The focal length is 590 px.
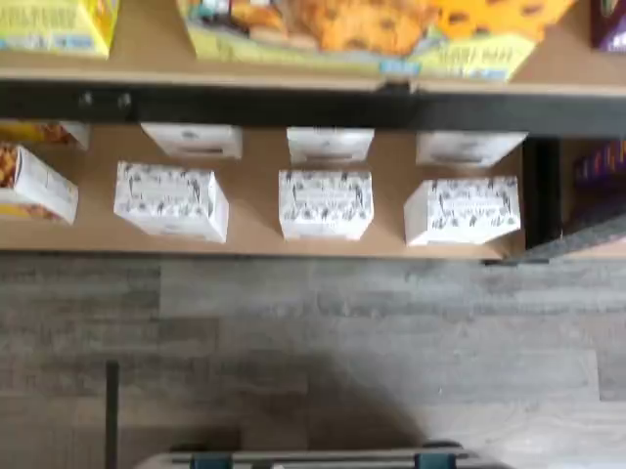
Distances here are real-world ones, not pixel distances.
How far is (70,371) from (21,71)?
0.784 metres

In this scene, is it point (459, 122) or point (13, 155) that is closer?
point (459, 122)

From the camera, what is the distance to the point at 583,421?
97.1 centimetres

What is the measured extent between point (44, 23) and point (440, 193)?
0.577 m

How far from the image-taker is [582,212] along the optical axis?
2.911 feet

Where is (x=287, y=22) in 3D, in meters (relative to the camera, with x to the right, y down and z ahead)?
(-0.014, -0.092, 0.245)

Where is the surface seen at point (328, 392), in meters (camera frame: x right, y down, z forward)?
(0.011, 0.242, 0.972)

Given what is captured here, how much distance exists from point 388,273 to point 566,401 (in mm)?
357

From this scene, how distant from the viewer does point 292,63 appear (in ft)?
0.939

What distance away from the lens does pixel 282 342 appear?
0.983 m

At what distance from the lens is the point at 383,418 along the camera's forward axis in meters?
0.967

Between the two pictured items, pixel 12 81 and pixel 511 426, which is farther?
pixel 511 426

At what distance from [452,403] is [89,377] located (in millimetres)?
595

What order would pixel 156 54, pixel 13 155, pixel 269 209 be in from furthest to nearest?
pixel 269 209 > pixel 13 155 > pixel 156 54

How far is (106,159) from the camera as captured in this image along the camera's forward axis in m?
0.953

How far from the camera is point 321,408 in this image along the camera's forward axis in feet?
3.176

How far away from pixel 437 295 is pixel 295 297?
24.1 centimetres

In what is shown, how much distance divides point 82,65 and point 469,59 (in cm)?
18.5

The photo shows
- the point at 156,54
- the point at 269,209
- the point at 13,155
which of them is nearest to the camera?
the point at 156,54

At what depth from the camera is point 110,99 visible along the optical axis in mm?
312

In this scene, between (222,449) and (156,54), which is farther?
(222,449)

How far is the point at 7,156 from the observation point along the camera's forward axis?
2.426ft

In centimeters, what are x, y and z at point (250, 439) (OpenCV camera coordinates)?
(-11.4, 31.4, 95.9)
